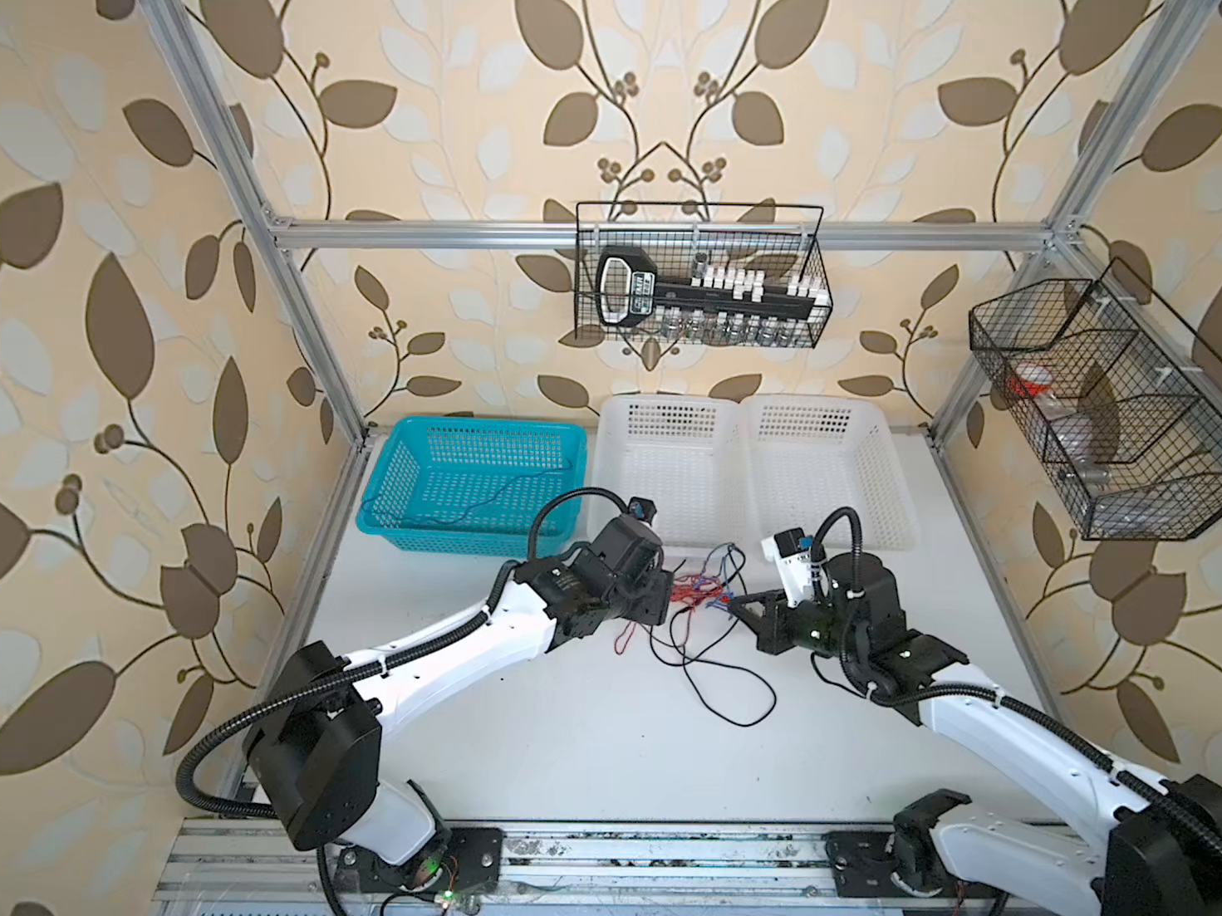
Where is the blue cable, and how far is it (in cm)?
(513, 484), 114.3 cm
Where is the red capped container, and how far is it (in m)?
(1027, 380), 0.818 m
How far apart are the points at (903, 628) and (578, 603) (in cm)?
35.2
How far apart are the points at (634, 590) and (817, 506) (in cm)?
57.3
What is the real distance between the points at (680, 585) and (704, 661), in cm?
13.3
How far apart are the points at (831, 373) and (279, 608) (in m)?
1.057
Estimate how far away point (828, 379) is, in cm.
116.5
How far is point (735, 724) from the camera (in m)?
0.863
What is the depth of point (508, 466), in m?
1.147
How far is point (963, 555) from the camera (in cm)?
105.3
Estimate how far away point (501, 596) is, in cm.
54.6
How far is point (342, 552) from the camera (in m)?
1.061
